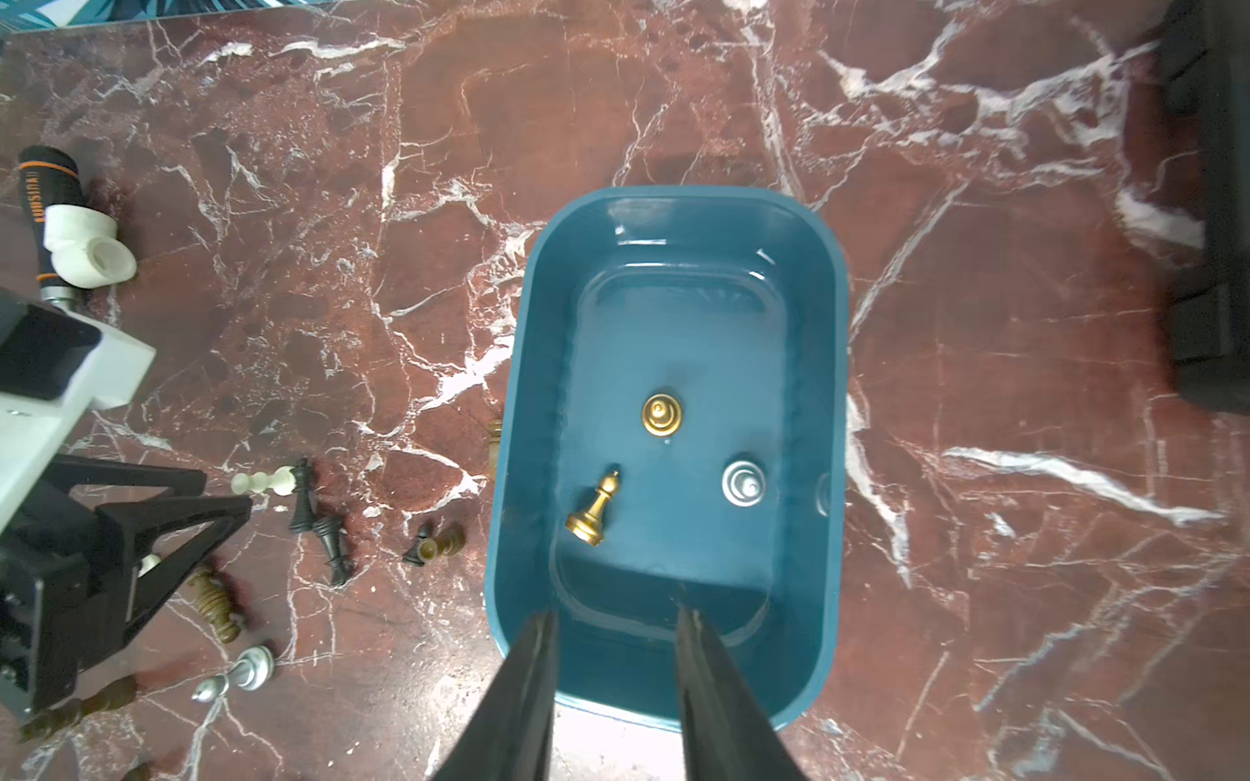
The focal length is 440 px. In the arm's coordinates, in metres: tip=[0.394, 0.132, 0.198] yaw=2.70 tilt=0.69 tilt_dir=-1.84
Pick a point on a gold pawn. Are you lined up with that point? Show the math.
Gold pawn: at (215, 603)
Going straight down, the gripper lands at: (658, 539)
Error right in the picture ≈ -0.305 m
Error up in the picture ≈ -0.046 m
Picture right, in the arm's axes = (cos(yaw), sin(yaw)) = (cos(2.70), sin(2.70)) = (-0.904, 0.427)
Picture up, in the arm's axes = (-sin(yaw), cos(yaw)) = (-0.427, -0.904)
Move = error right · picture right + error up · picture up = -0.305 · (-0.904, 0.427) + (-0.046) · (-0.427, -0.904) = (0.295, -0.089) m
Goal = tip + move = (0.394, 0.132) + (0.295, -0.089) = (0.689, 0.043) m
Distance to move = √(0.295² + (-0.089)²) = 0.308 m
Lined up (within 0.02 m)? 0.308 ≥ 0.02, so no
